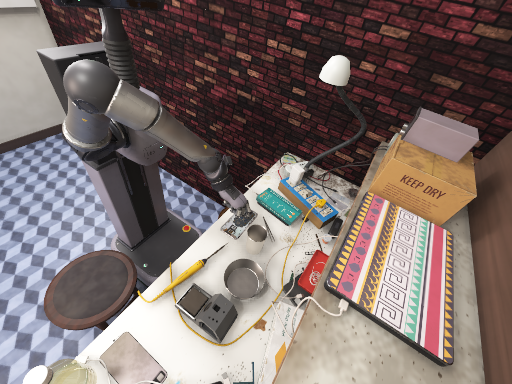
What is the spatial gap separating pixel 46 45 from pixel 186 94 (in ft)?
4.694

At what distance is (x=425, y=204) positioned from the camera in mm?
614

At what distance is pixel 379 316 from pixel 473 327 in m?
0.211

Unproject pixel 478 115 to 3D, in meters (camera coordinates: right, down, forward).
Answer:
(0.724, -0.249, 0.751)

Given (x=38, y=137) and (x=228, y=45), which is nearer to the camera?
(x=228, y=45)

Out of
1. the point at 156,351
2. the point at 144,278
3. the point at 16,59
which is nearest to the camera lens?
the point at 156,351

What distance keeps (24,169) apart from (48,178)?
228 mm

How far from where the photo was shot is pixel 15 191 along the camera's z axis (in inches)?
66.28

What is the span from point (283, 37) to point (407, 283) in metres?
0.959

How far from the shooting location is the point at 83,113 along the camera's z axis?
0.441 m

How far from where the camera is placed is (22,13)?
5.403 ft

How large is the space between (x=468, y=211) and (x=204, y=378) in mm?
872

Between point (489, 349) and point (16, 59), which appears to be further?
point (16, 59)

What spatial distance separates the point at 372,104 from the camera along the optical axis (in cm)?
89.8

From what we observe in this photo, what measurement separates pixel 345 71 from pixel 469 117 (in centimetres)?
48.8

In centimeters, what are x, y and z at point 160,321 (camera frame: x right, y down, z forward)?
(-24.8, 33.6, 59.9)

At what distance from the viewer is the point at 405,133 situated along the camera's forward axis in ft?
2.165

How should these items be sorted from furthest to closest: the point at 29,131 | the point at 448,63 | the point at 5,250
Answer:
the point at 29,131 → the point at 5,250 → the point at 448,63

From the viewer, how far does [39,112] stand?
200.1 cm

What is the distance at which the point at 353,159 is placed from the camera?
3.486ft

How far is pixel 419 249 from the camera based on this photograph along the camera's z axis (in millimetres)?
549

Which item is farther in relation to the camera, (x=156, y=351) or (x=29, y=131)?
(x=29, y=131)

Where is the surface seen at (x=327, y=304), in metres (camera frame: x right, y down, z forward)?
(0.138, 0.217, 0.445)
